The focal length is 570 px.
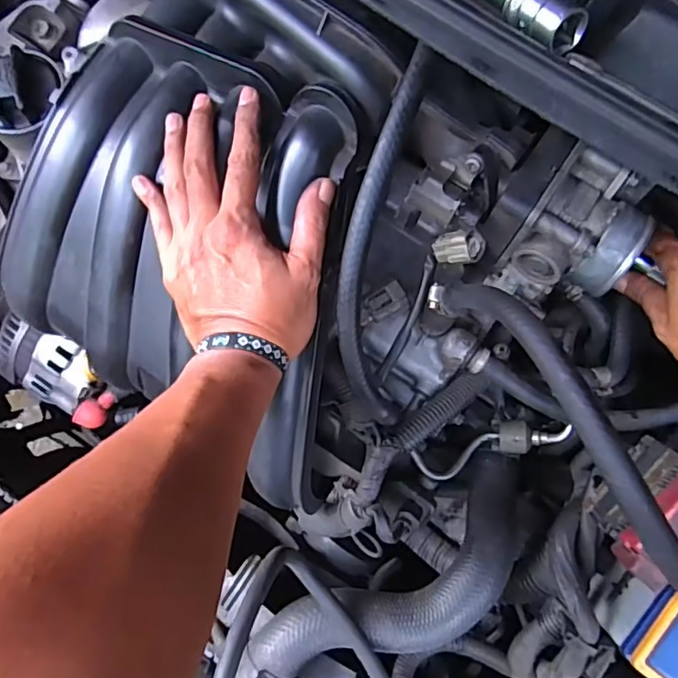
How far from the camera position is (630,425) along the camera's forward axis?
42.2 cm

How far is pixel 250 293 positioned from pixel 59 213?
7.31 inches

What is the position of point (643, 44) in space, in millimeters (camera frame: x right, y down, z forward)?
(140, -135, 258)

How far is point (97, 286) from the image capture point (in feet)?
1.386

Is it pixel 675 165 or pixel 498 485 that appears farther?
pixel 498 485

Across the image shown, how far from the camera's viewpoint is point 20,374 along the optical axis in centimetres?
61.1

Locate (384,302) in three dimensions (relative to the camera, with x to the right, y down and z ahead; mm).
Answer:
(33, -26, 417)

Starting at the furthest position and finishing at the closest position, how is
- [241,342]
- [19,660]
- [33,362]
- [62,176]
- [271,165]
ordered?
1. [33,362]
2. [62,176]
3. [271,165]
4. [241,342]
5. [19,660]

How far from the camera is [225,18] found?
15.43 inches

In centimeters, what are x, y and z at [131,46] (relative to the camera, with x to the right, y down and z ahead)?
(-14.5, -20.4, 40.2)

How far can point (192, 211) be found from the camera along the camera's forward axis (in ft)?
1.162

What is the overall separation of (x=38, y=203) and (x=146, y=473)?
0.946 feet

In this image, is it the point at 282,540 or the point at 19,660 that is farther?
the point at 282,540

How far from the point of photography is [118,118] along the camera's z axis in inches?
15.81

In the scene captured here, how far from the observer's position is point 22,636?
152 mm

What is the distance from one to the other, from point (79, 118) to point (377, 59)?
8.40 inches

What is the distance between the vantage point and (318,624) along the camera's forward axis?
0.440 meters

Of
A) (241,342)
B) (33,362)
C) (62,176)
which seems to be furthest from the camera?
(33,362)

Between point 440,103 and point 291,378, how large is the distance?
0.671 ft

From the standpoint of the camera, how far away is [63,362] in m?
0.592

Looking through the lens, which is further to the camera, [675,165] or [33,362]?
[33,362]

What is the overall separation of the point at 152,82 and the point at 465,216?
0.779 feet

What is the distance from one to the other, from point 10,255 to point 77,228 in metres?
0.066
